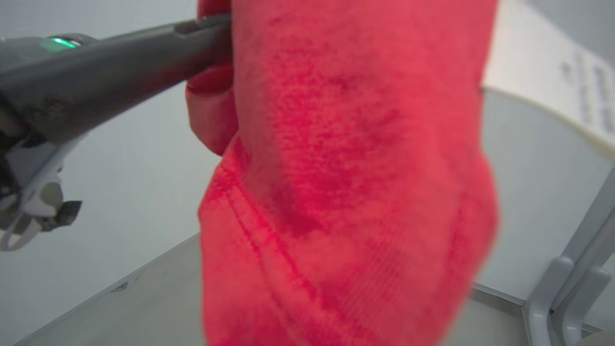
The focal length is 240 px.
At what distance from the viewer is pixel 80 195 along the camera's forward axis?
1.525 ft

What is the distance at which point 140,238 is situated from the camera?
0.57 metres

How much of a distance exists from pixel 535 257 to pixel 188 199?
0.84m

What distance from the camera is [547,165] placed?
1.406ft

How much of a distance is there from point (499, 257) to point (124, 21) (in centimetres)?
95.6

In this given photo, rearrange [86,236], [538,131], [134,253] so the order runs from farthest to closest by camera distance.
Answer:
[134,253]
[86,236]
[538,131]

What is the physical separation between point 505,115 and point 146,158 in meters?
0.77

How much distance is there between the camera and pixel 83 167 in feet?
1.50

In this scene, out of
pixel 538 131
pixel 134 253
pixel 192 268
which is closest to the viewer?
pixel 538 131

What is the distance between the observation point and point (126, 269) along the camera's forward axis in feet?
1.92

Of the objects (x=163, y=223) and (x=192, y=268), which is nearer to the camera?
(x=163, y=223)

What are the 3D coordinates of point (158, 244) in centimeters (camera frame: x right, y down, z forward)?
(-40.1, 19.5, 62.2)

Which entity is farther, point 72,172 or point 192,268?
point 192,268

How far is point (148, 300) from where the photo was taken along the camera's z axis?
0.62m

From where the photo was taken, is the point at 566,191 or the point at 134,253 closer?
the point at 566,191

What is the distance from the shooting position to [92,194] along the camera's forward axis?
0.48m

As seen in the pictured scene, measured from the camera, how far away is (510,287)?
0.53 m

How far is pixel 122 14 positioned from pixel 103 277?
59.1cm

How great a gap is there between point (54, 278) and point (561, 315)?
1092mm

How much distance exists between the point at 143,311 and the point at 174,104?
0.54 m

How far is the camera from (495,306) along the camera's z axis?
562mm

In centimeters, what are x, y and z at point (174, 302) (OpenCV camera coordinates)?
(-36.2, 35.4, 62.4)

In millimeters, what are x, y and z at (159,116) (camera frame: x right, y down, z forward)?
(-346, -129, 539)
